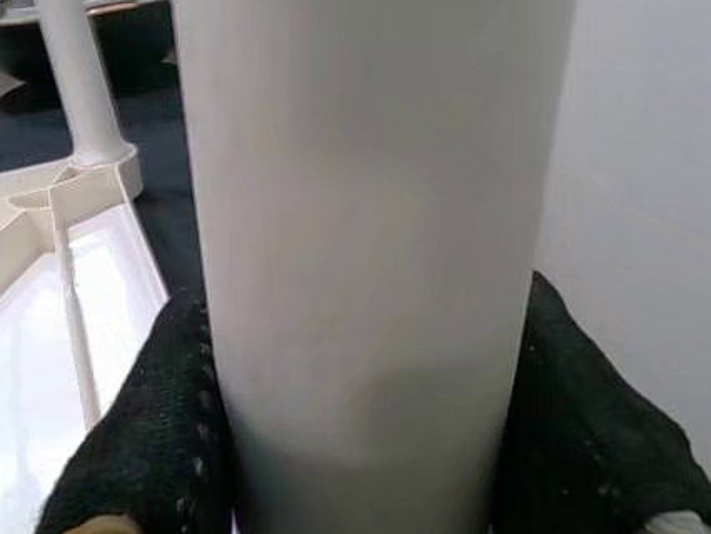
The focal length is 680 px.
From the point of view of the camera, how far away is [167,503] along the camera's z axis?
56 millimetres

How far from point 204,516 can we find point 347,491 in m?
0.014

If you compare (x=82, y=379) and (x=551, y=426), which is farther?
(x=82, y=379)

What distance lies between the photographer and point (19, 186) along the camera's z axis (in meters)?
0.447

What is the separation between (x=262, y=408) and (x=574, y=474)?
30 mm

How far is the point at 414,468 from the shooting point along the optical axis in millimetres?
66

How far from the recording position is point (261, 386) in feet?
0.209

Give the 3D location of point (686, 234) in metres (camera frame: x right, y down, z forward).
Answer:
(0.128, -0.012, 0.275)

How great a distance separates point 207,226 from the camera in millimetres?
62

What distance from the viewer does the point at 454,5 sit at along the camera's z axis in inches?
2.13

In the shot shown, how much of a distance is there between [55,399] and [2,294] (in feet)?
0.377

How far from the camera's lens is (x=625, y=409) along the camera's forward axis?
6.6 cm

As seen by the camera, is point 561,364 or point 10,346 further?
point 10,346

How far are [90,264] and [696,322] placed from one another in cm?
32.3

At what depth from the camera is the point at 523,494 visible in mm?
72

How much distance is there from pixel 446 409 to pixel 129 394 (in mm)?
32

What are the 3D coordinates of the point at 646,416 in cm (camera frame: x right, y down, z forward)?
(2.7, 1.4, 6.6)

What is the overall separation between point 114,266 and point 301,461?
0.364m

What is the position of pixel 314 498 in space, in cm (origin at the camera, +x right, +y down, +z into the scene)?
(-0.4, 2.4, 6.8)

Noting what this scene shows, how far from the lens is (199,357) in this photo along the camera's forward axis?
71mm

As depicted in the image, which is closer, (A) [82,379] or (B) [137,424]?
(B) [137,424]
